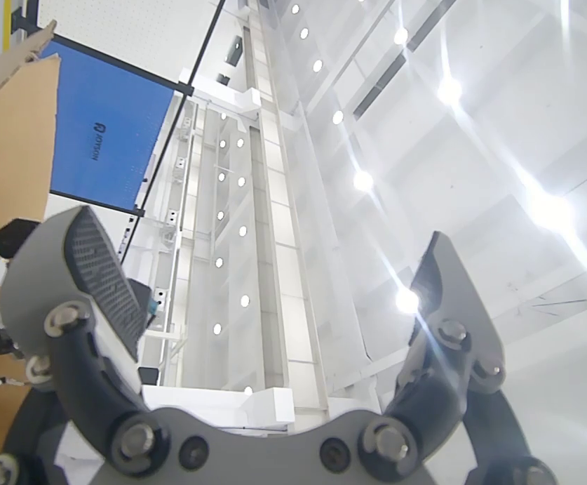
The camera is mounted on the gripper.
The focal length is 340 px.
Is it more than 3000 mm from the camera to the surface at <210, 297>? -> yep
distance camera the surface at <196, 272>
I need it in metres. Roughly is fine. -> about 7.41 m
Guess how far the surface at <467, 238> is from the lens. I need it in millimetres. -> about 4265 mm
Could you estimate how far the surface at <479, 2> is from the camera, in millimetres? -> about 4162 mm
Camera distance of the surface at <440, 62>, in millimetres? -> about 4613 mm
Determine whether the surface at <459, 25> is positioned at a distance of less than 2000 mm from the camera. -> nope
